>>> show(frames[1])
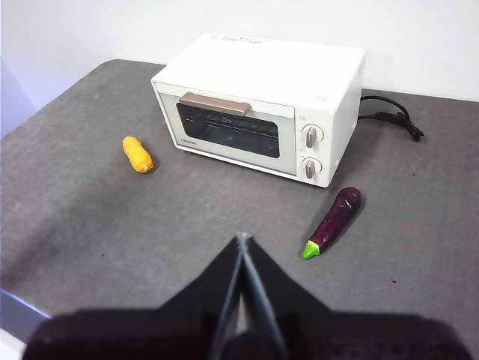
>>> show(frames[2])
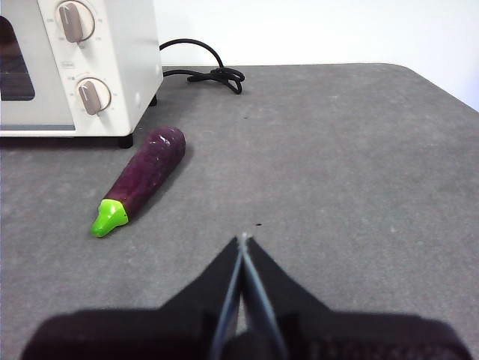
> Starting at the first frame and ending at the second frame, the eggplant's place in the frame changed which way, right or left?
Left
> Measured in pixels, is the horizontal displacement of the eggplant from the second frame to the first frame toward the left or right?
Right
